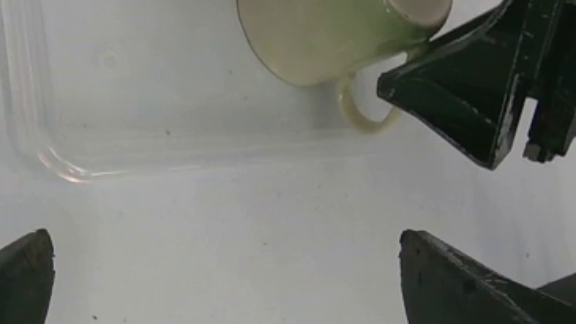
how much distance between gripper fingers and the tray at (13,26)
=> Around 6.8 inches to the tray at (13,26).
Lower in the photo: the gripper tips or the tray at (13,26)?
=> In the photo, the gripper tips appear lower than the tray at (13,26).
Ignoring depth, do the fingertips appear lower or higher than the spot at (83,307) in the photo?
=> The fingertips are higher in the photo.
